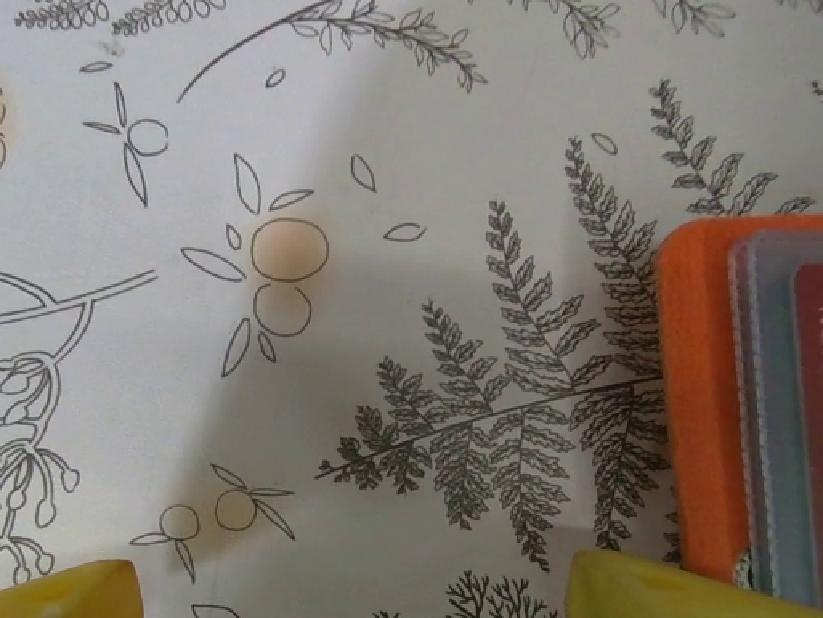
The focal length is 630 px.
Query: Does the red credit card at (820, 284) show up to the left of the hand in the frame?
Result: Nope
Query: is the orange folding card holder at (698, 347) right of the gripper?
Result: Yep
